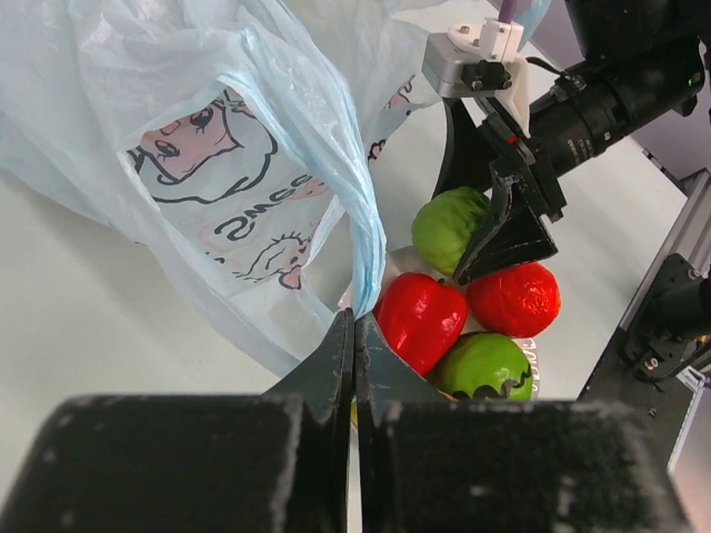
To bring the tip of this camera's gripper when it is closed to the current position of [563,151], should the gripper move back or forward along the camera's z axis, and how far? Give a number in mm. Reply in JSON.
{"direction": "forward", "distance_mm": 133}

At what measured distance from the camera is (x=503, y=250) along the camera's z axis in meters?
0.33

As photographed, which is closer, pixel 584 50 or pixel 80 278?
pixel 584 50

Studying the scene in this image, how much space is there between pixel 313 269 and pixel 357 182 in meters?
0.29

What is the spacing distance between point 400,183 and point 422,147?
0.06m

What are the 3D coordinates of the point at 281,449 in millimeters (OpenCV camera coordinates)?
(-6, 14, 33)

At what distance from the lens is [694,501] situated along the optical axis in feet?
1.49

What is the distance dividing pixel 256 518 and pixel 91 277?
1.248ft

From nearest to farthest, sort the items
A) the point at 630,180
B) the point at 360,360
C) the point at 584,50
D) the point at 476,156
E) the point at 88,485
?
the point at 88,485, the point at 360,360, the point at 584,50, the point at 476,156, the point at 630,180

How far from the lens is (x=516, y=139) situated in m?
0.27

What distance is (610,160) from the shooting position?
62.3 centimetres

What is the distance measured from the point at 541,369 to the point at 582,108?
0.28 metres

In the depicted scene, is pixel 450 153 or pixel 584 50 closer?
pixel 584 50

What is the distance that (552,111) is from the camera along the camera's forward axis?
28.3 cm

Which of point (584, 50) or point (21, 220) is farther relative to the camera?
point (21, 220)

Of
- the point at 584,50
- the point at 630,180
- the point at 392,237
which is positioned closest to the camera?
the point at 584,50

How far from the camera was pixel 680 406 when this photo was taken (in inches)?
19.38

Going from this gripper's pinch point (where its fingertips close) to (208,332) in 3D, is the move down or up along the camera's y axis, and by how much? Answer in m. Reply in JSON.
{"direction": "down", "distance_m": 0.040}

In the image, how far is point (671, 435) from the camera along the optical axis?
0.47 m

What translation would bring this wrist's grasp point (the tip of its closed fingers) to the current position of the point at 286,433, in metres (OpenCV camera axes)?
(-0.004, -0.004, -0.115)

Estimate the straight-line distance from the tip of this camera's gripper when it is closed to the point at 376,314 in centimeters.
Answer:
20.4

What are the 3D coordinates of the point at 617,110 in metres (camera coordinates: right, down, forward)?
(0.168, -0.098, 0.277)

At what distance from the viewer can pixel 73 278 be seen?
34.3 cm

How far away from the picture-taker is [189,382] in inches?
13.51

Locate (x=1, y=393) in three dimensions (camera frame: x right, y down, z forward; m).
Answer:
(-0.251, 0.093, 0.302)

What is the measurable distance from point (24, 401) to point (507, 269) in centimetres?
38.2
